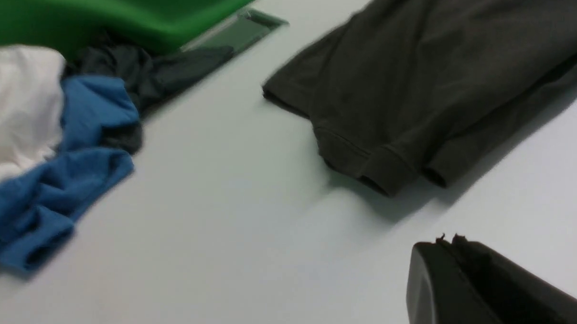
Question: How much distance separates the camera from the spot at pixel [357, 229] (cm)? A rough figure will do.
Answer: 29 cm

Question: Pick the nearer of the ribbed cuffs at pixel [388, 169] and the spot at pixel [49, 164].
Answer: The ribbed cuffs at pixel [388, 169]

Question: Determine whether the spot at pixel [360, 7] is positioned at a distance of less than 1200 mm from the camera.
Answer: Yep

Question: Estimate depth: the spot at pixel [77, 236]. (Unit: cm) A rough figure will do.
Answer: 39 cm

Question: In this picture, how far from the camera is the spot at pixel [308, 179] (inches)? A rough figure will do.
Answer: 13 in

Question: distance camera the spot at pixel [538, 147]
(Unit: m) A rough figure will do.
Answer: 0.29 m

